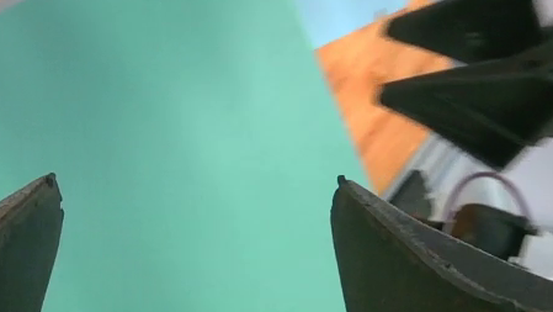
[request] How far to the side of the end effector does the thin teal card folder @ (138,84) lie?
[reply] left 3.2 cm
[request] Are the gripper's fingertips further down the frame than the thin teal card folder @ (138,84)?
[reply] yes
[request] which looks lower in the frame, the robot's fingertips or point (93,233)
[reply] point (93,233)
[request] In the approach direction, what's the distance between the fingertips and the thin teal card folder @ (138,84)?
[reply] 11.4 cm
